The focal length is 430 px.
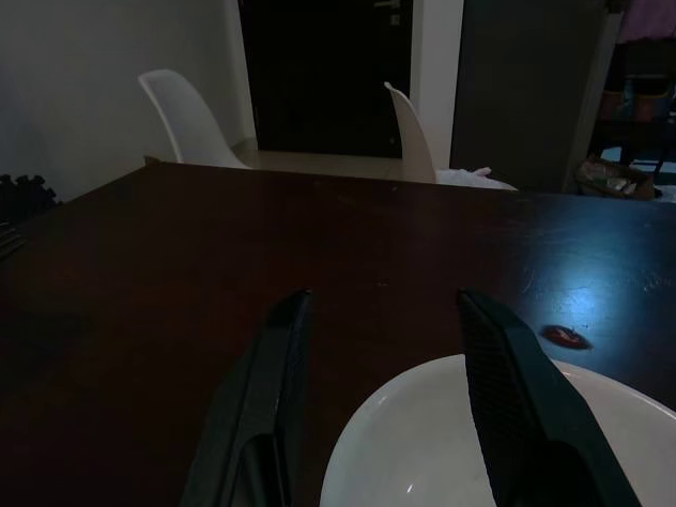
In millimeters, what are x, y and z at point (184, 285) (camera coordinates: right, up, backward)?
(-120, -25, -343)

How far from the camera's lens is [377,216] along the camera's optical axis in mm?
442

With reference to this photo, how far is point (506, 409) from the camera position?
0.250 ft

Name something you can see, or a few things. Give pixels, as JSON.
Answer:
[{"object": "white bowl", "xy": [466, 446]}]

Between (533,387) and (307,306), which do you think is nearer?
(533,387)

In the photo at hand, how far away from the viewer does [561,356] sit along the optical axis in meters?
0.257

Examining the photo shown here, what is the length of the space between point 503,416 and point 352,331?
0.208 metres

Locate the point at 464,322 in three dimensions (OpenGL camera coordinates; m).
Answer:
(0.030, -0.016, -0.104)

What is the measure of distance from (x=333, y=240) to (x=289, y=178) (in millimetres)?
188

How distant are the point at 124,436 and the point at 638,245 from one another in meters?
0.399

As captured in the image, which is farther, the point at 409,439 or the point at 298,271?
the point at 298,271

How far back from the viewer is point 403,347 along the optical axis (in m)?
0.268

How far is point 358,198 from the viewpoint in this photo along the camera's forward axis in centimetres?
48.5

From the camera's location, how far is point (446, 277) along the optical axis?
1.105 ft

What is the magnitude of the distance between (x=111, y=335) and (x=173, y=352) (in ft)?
0.171

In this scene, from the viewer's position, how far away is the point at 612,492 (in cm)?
6.2

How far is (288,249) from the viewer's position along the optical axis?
0.387 m

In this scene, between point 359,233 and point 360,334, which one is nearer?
point 360,334
